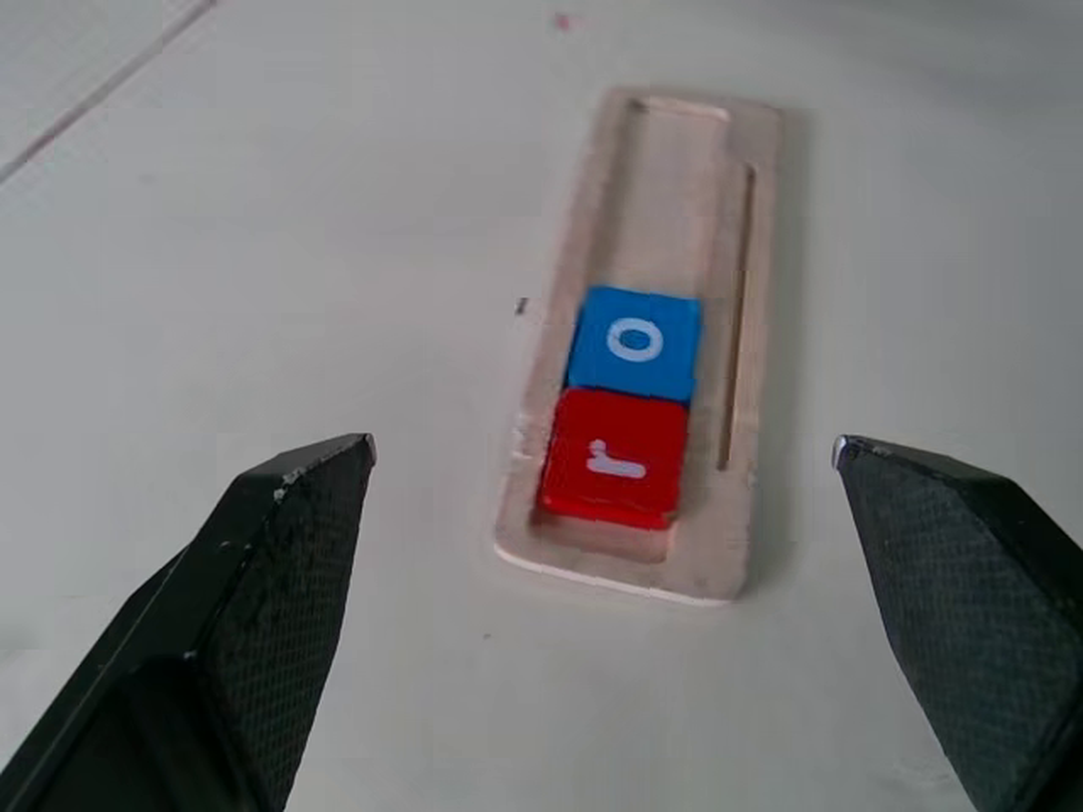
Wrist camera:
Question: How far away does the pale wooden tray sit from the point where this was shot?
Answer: 20.2 centimetres.

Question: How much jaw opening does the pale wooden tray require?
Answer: 6.0 centimetres.

